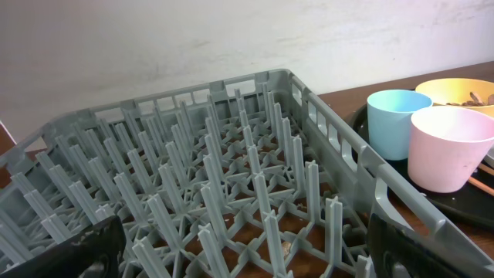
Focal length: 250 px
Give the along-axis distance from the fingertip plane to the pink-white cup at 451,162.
160 mm

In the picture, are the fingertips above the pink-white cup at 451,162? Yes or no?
No

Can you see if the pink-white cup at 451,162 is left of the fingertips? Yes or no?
No

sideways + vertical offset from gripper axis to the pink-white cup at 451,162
Right: 221 mm; down: 68 mm

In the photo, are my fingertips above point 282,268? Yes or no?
Yes

